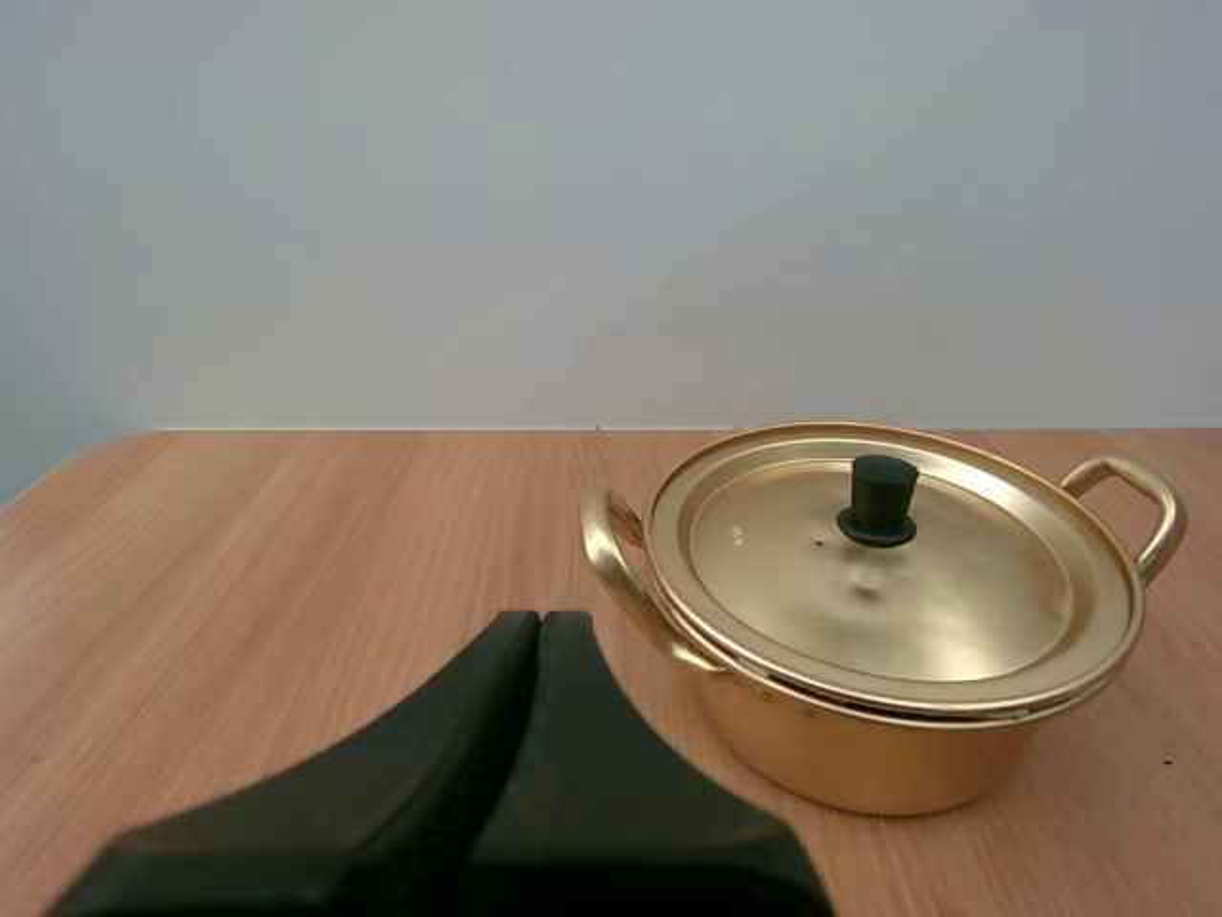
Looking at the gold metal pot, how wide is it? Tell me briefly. Best guess: 15.6 cm.
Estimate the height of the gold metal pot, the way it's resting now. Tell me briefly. I'd say 9.8 cm.
